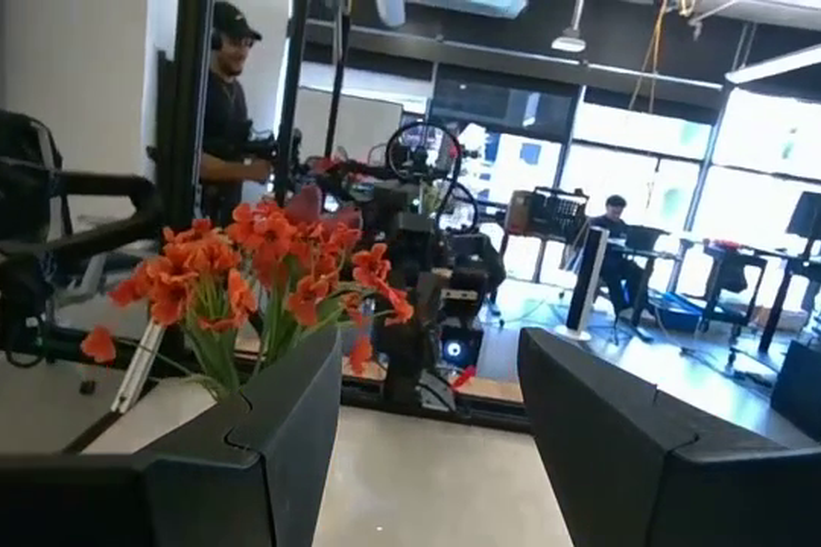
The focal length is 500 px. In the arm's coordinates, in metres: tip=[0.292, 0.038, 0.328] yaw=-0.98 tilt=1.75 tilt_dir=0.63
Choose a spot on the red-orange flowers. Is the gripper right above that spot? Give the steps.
Red-orange flowers: pixel (266, 234)
Where the gripper would land: below the image
Gap right in the image ≈ -0.112 m
Gap up in the image ≈ 0.286 m
Image right, in the arm's axes = (cos(yaw), sin(yaw)) = (cos(-0.98), sin(-0.98)) = (0.557, -0.830)
Image up, in the arm's axes = (-sin(yaw), cos(yaw)) = (0.830, 0.557)
Move = gap right × image right + gap up × image up = -0.112 × (0.557, -0.830) + 0.286 × (0.830, 0.557) = (0.175, 0.252) m
New position = tip + move = (0.292, 0.038) + (0.175, 0.252) = (0.467, 0.290) m
Length of the move = √(0.175² + 0.252²) = 0.307 m
Lined up (within 0.02 m)? 0.307 ≥ 0.02, so no
